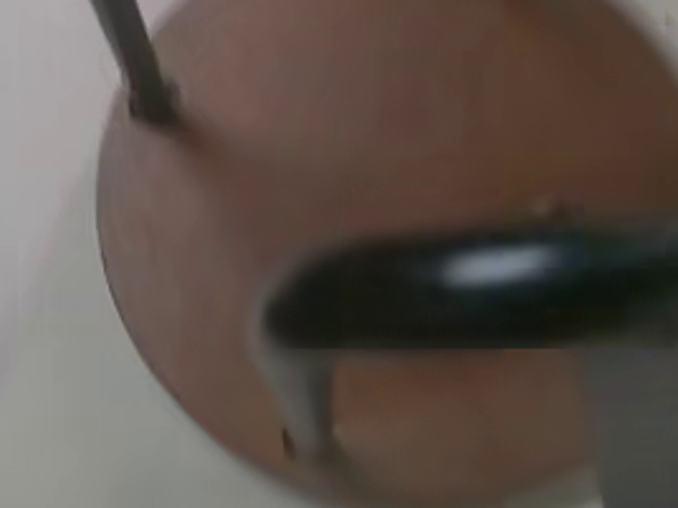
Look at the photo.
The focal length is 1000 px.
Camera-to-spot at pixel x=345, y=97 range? Approximately 7.1 inches
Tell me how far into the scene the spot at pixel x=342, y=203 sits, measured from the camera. Approximately 6.9 inches
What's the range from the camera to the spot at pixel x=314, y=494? Approximately 6.5 inches
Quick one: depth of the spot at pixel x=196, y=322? Approximately 6.7 inches
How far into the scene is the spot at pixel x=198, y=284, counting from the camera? Approximately 6.7 inches
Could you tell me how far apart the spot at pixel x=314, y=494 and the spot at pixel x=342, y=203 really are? Approximately 1.9 inches
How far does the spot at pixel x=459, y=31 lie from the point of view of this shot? Approximately 7.3 inches
